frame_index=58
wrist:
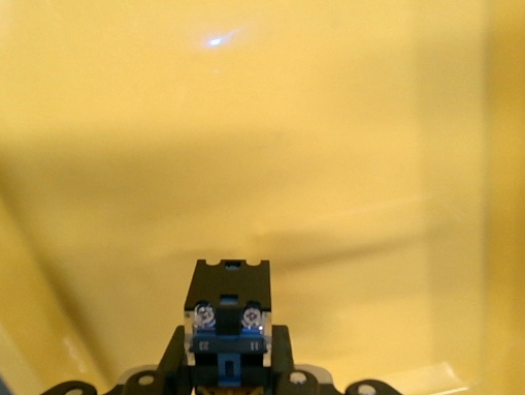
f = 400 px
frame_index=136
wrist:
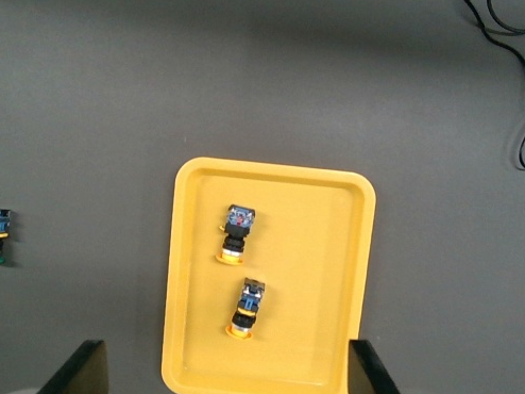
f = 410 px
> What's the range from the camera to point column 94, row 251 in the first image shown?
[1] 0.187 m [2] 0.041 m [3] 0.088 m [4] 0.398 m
1
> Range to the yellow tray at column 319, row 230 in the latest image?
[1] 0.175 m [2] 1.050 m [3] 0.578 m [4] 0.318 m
3
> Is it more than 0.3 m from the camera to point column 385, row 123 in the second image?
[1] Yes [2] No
1
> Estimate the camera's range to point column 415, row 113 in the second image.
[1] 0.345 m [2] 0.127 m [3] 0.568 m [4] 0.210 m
3
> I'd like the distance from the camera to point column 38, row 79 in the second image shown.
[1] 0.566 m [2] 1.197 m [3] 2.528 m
1
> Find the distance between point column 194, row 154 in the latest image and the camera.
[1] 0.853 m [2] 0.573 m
2
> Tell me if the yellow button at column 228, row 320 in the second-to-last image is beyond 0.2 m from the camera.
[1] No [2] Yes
1
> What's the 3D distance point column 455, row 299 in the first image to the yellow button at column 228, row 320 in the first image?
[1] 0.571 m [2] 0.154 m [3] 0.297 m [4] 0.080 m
2
